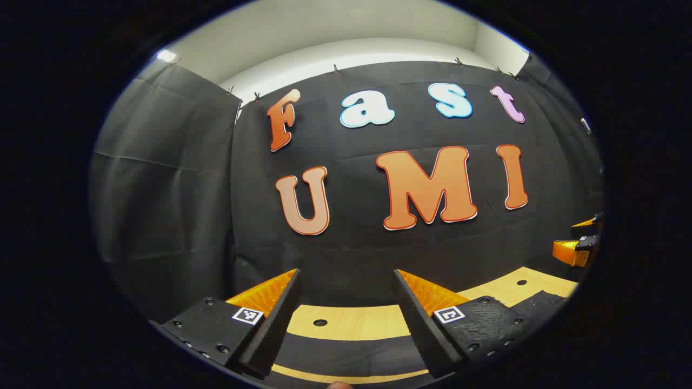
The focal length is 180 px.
> Give me the depth of the wooden table at [351, 321]. Measure in meters. Just the number.
0.492
> Give me the depth of the point at [207, 269]. Measure in meters. Just the number.
0.533
> Give me the depth of the point at [279, 304]. Measure in meters. Just the number.
0.078
> Give me the depth of the point at [417, 283]. Measure in meters. Just the number.
0.102
> Give me the depth of the point at [278, 165]. Measure in meters. Just the number.
0.768
